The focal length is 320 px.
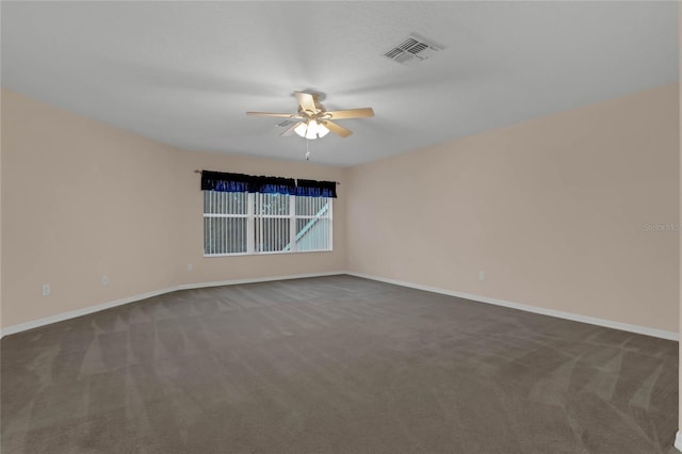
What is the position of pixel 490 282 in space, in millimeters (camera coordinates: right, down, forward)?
(2249, 841, 4812)

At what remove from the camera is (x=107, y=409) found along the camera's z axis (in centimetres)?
200

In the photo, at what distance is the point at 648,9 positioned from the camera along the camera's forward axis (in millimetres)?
2115

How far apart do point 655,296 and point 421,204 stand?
3.36 metres

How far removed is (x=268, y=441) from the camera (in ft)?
5.59

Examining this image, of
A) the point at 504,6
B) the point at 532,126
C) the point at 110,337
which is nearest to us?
the point at 504,6

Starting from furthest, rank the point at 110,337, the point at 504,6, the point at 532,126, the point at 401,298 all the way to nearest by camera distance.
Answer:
the point at 401,298
the point at 532,126
the point at 110,337
the point at 504,6

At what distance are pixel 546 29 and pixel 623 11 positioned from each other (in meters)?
0.44

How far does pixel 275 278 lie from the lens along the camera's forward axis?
6879mm

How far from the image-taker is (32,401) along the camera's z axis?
2080mm

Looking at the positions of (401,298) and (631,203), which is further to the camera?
(401,298)

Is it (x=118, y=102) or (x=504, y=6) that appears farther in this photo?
(x=118, y=102)

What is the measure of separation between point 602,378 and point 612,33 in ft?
8.46

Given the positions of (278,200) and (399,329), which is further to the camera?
(278,200)

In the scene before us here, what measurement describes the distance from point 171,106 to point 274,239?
364cm

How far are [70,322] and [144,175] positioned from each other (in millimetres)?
2419

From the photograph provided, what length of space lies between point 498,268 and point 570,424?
10.1 ft

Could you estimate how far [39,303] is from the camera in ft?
12.1

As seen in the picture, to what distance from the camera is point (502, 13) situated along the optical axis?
7.14ft

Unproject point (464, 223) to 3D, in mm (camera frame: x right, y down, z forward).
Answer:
(2001, -61, 5207)

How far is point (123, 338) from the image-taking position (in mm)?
3279

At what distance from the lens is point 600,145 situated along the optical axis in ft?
12.2

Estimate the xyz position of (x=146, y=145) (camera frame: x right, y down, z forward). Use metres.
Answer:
(-3.17, -1.33, 5.22)
